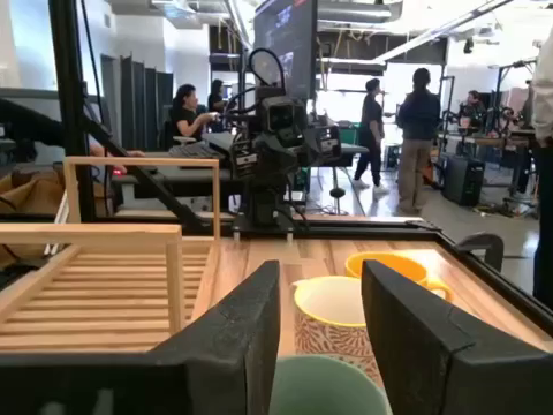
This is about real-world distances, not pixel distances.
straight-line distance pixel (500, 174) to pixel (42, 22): 20 ft
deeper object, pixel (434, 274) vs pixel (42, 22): pixel (42, 22)
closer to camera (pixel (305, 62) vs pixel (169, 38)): pixel (305, 62)
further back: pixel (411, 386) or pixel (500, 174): pixel (500, 174)
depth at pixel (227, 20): 17 ft
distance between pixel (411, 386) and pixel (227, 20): 19 ft
